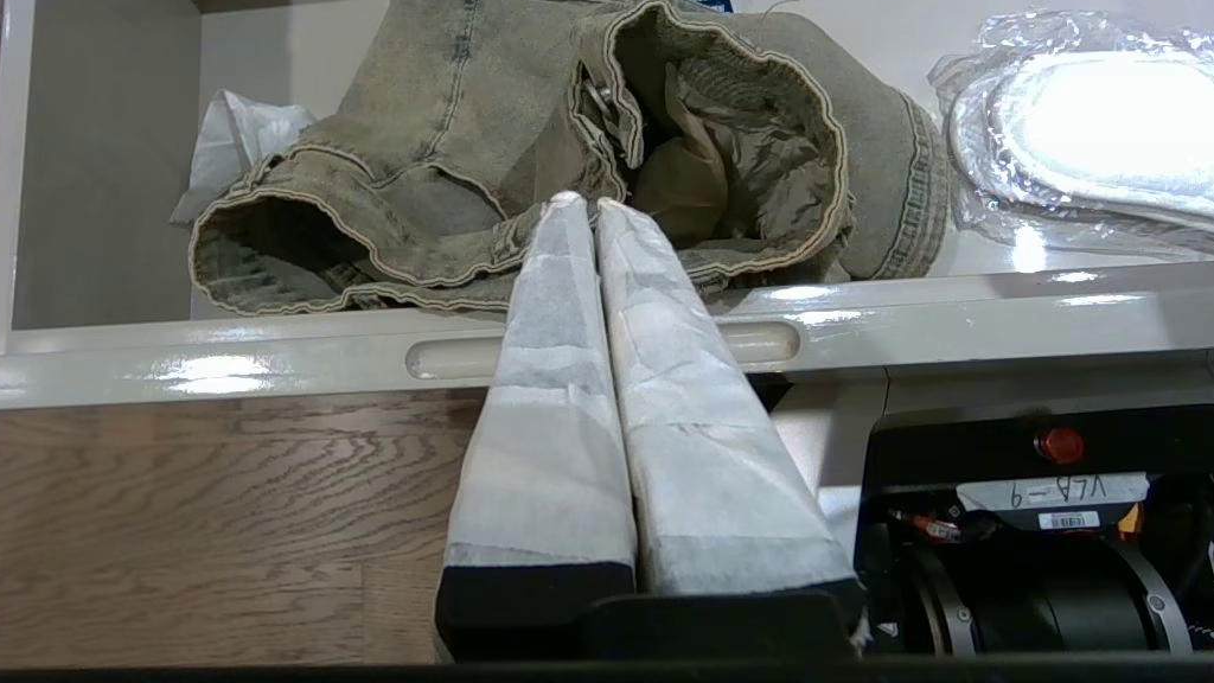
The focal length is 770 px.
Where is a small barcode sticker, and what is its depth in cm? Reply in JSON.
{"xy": [1071, 518], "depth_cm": 54.9}
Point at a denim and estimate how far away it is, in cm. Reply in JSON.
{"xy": [618, 121], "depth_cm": 26.8}
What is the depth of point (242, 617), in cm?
82.2
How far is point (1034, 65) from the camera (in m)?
0.435
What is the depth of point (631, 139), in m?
0.270
